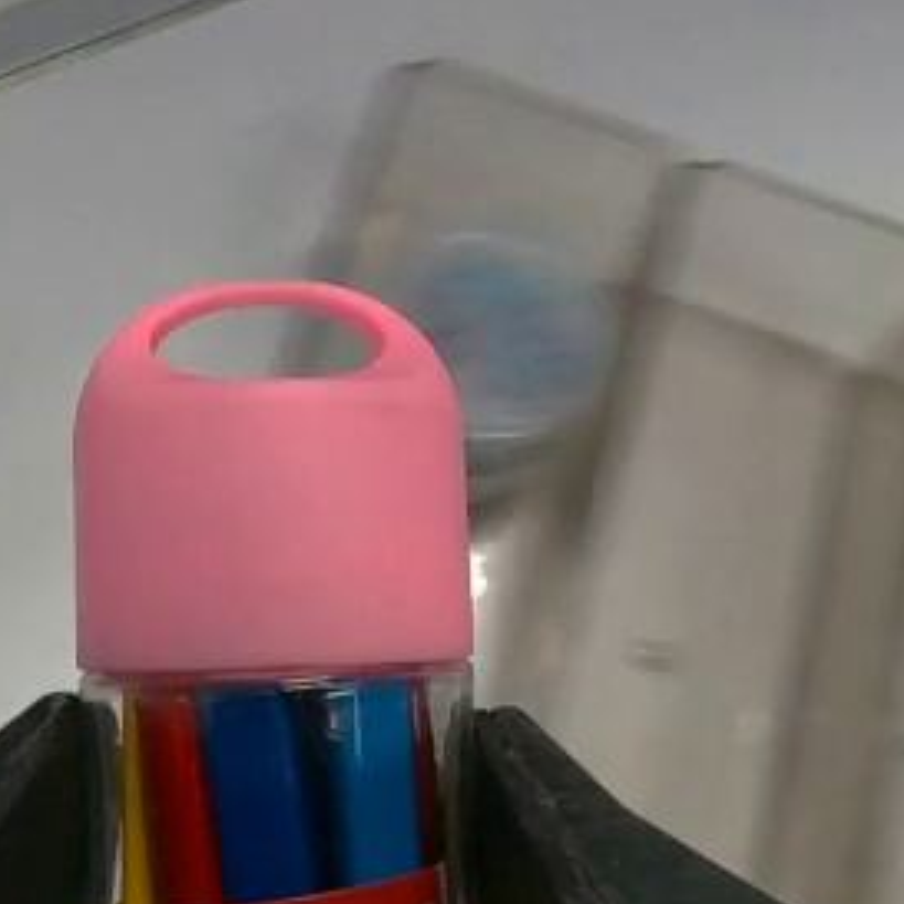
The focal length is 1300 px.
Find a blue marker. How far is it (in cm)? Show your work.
Position in the image: (250, 726)
Edge pixels: (245, 689), (276, 898)
Span in pixels = √((276 − 245)² + (898 − 689)²) = 211 px
Actual span ≈ 2.0 cm
Depth = focal length × actual span / span in pixels = 1300 × 2.0 / 211 = 12.3 cm
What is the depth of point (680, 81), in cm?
42.0
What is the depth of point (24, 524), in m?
0.34
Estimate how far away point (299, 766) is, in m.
0.12
